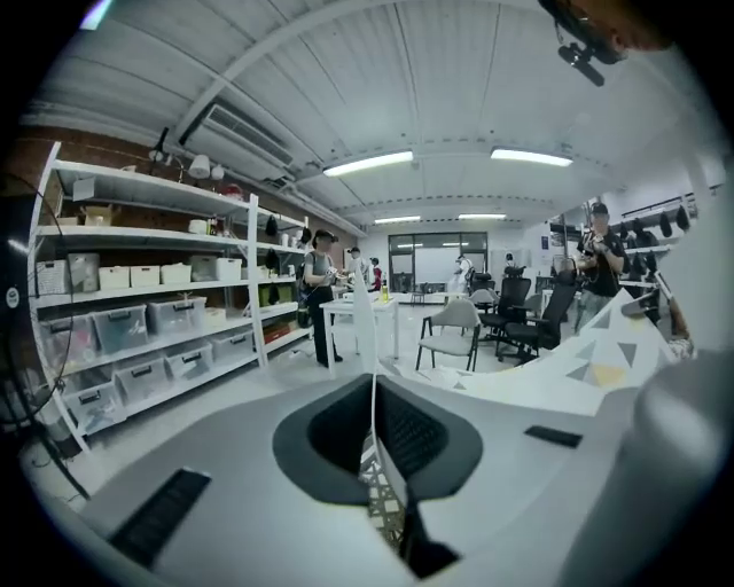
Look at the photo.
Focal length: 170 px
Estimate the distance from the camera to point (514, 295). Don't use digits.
One hundred ninety-eight centimetres.
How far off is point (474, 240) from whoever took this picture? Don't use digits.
Four hundred sixty-seven centimetres.
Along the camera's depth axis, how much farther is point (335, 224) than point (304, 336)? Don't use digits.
One hundred fifty-five centimetres.
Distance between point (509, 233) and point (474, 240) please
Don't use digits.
One hundred twenty centimetres.
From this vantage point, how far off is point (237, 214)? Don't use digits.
One hundred seventy-two centimetres.
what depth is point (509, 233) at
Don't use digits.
Four hundred thirty centimetres.
